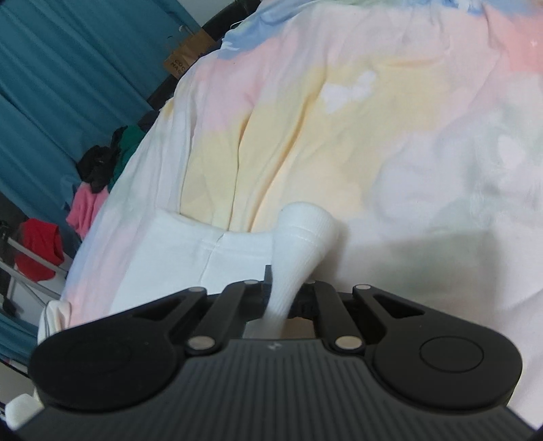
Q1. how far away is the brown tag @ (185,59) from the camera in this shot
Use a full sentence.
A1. The brown tag @ (185,59) appears at a camera distance of 1064 mm.

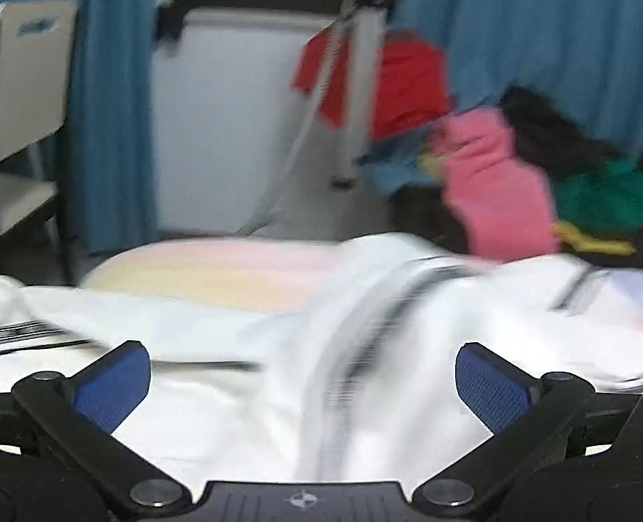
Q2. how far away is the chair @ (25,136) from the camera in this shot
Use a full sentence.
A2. The chair @ (25,136) appears at a camera distance of 1080 mm.

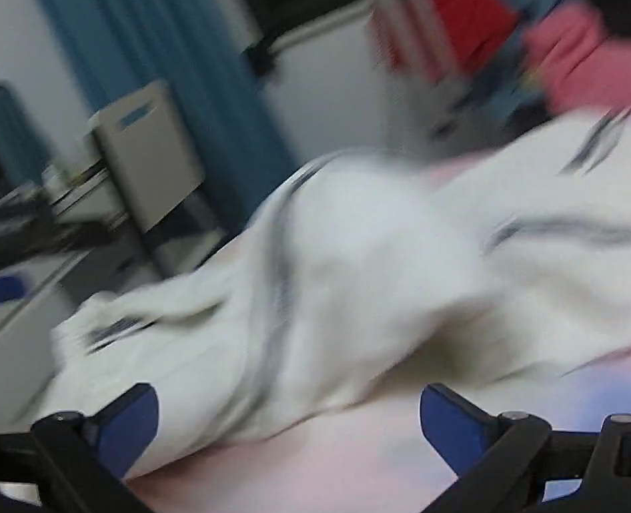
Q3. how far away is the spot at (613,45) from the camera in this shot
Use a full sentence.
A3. The spot at (613,45) appears at a camera distance of 1028 mm.

